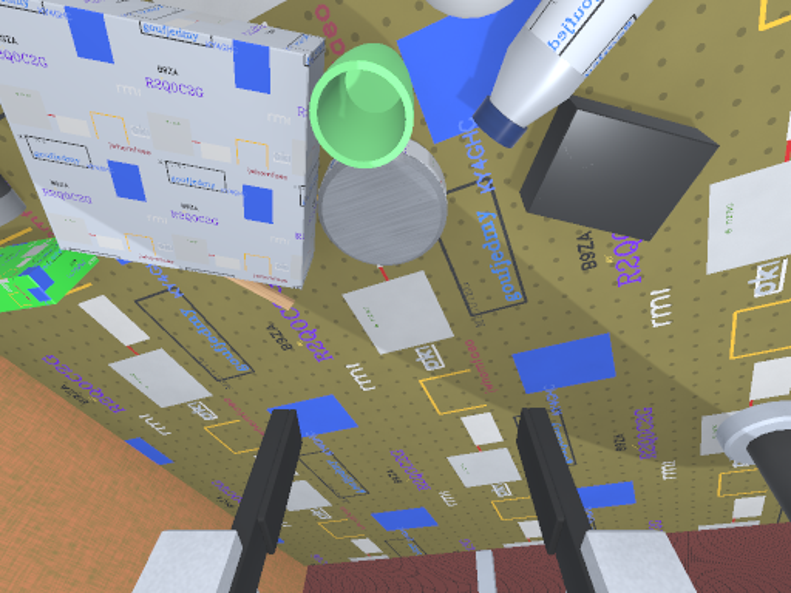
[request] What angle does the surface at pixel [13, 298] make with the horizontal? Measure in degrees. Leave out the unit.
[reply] 0
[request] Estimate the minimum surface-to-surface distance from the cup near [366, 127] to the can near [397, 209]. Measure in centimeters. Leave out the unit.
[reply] 0.7
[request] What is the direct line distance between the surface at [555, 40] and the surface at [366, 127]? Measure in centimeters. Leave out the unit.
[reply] 10.6
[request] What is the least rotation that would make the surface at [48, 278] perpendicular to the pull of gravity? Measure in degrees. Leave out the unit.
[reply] 90
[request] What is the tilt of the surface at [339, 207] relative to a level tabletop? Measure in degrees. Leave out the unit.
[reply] 0
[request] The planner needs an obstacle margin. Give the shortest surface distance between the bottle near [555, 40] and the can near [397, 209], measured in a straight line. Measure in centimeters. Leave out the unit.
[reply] 3.6
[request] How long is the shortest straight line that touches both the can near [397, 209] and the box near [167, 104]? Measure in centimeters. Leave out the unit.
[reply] 0.5
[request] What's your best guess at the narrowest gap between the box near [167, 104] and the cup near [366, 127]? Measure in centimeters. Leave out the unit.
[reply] 0.7
